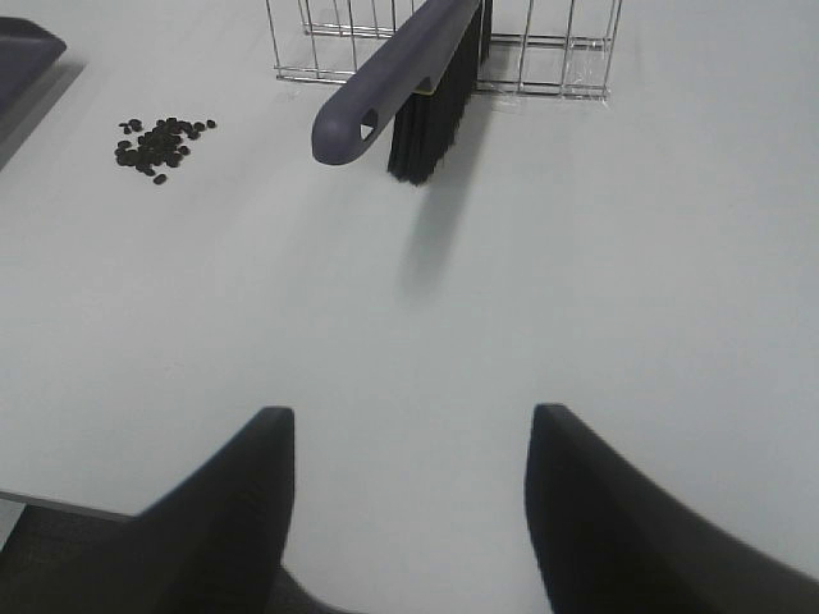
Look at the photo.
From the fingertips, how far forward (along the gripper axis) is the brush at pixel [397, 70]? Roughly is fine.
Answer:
0.28 m.
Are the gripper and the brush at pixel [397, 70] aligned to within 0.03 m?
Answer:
Nope.
